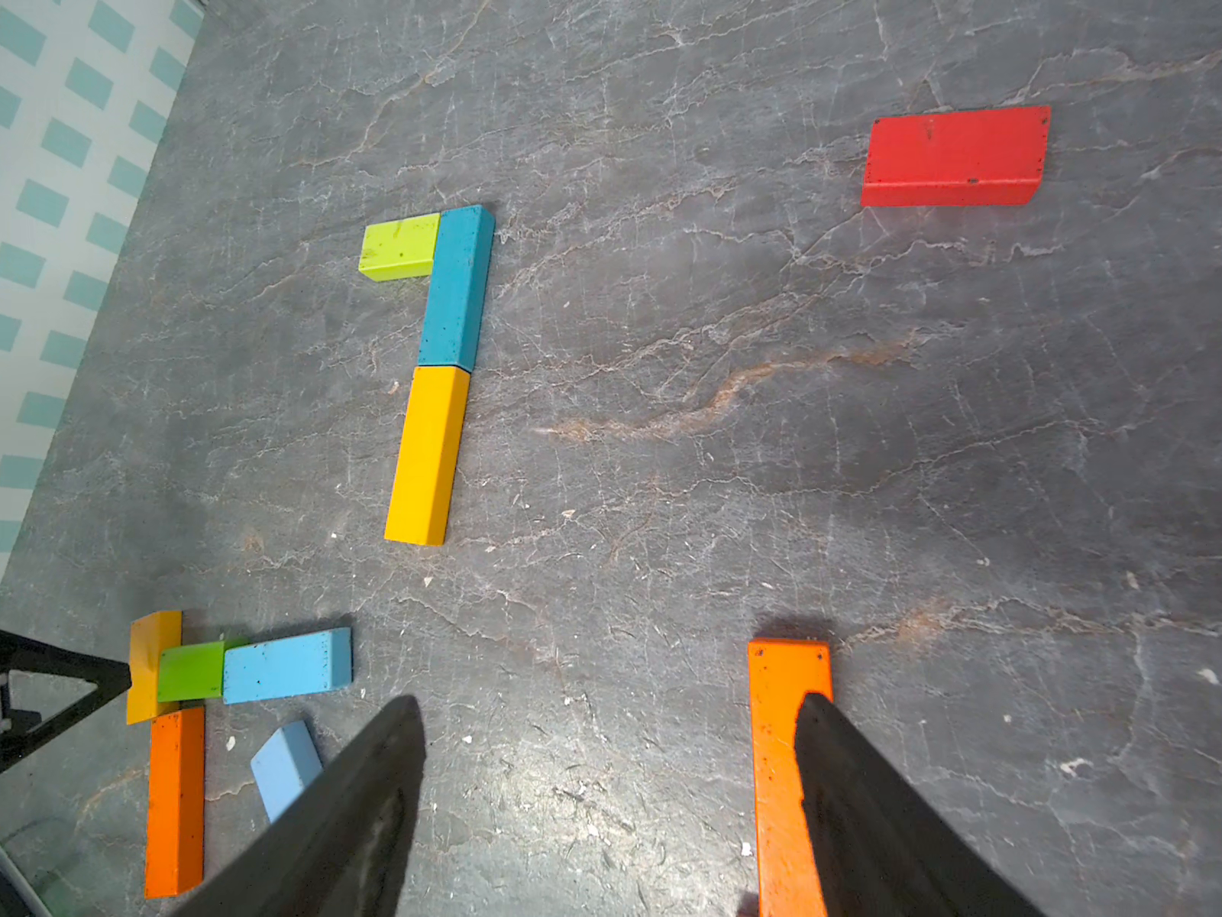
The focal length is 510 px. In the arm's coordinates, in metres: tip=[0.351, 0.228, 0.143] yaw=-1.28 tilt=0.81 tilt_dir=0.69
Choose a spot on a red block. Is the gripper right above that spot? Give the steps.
Red block: at (961, 157)
Spot straight below the gripper: (731, 660)
Offset right in the picture ~ 0.104 m
Offset up in the picture ~ 0.179 m
Picture right, in the arm's axes = (cos(yaw), sin(yaw)) = (cos(-1.28), sin(-1.28)) = (0.287, -0.958)
Picture up, in the arm's axes = (-sin(yaw), cos(yaw)) = (0.958, 0.287)
Move = offset right * picture right + offset up * picture up = 0.104 * (0.287, -0.958) + 0.179 * (0.958, 0.287) = (0.201, -0.048) m
New position = tip + move = (0.351, 0.228) + (0.201, -0.048) = (0.552, 0.180) m
Distance to move = sqrt(0.201**2 + (-0.048)**2) = 0.207 m
Lined up (within 0.02 m)? 0.207 >= 0.02, so no
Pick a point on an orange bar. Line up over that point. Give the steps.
Orange bar: at (787, 663)
Spot straight below the gripper: (731, 660)
Offset right in the picture ~ 0.023 m
Offset up in the picture ~ 0.001 m
Picture right, in the arm's axes = (cos(yaw), sin(yaw)) = (cos(-1.28), sin(-1.28)) = (0.287, -0.958)
Picture up, in the arm's axes = (-sin(yaw), cos(yaw)) = (0.958, 0.287)
Move = offset right * picture right + offset up * picture up = 0.023 * (0.287, -0.958) + 0.001 * (0.958, 0.287) = (0.008, -0.022) m
New position = tip + move = (0.351, 0.228) + (0.008, -0.022) = (0.359, 0.206) m
Distance to move = sqrt(0.008**2 + (-0.022)**2) = 0.023 m
Lined up before the move (within 0.02 m)? 0.023 >= 0.02, so no
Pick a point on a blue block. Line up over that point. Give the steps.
Blue block: at (467, 227)
Spot straight below the gripper: (731, 660)
Offset right in the picture ~ -0.134 m
Offset up in the picture ~ 0.214 m
Picture right, in the arm's axes = (cos(yaw), sin(yaw)) = (cos(-1.28), sin(-1.28)) = (0.287, -0.958)
Picture up, in the arm's axes = (-sin(yaw), cos(yaw)) = (0.958, 0.287)
Move = offset right * picture right + offset up * picture up = -0.134 * (0.287, -0.958) + 0.214 * (0.958, 0.287) = (0.167, 0.190) m
New position = tip + move = (0.351, 0.228) + (0.167, 0.190) = (0.518, 0.418) m
Distance to move = sqrt(0.167**2 + 0.190**2) = 0.253 m
Lined up before the move (within 0.02 m)? 0.253 >= 0.02, so no
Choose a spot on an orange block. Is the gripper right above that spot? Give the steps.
Orange block: at (176, 750)
Spot straight below the gripper: (731, 660)
Offset right in the picture ~ -0.331 m
Offset up in the picture ~ -0.062 m
Picture right, in the arm's axes = (cos(yaw), sin(yaw)) = (cos(-1.28), sin(-1.28)) = (0.287, -0.958)
Picture up, in the arm's axes = (-sin(yaw), cos(yaw)) = (0.958, 0.287)
Move = offset right * picture right + offset up * picture up = -0.331 * (0.287, -0.958) + (-0.062) * (0.958, 0.287) = (-0.154, 0.299) m
New position = tip + move = (0.351, 0.228) + (-0.154, 0.299) = (0.197, 0.527) m
Distance to move = sqrt((-0.154)**2 + 0.299**2) = 0.336 m
Lined up (within 0.02 m)? 0.336 >= 0.02, so no
